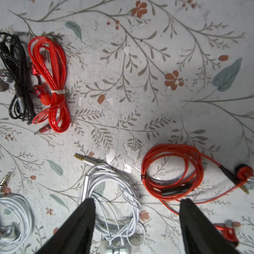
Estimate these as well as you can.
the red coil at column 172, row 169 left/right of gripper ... right
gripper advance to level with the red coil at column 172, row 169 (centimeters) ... 6
